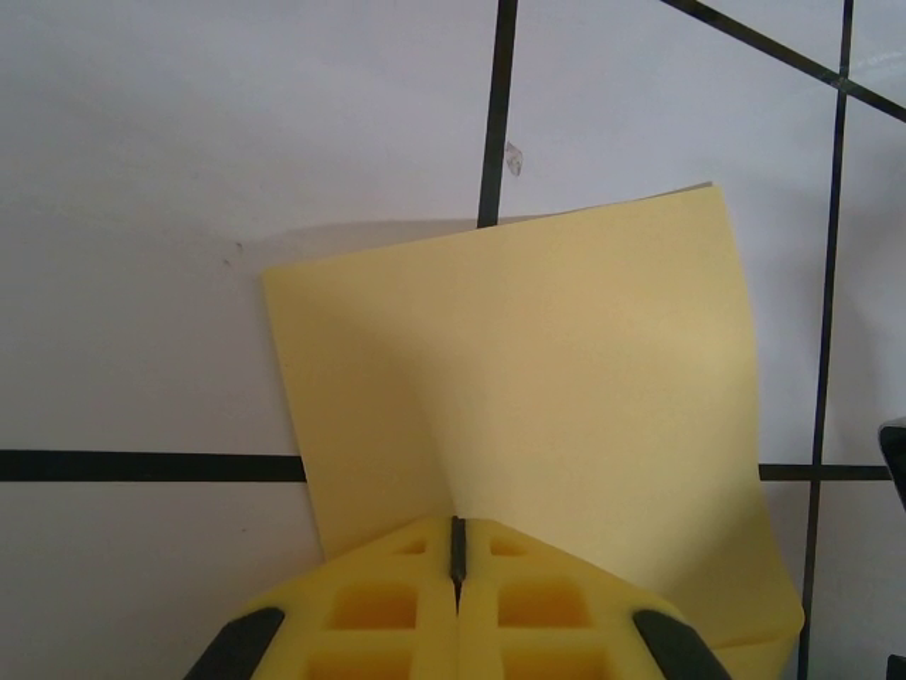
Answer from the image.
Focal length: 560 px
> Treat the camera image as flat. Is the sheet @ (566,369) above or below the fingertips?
above
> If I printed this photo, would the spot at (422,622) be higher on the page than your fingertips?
no
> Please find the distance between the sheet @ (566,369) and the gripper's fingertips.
3.8 cm
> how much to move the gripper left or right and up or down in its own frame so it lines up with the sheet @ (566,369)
right: 2.1 cm, up: 2.1 cm
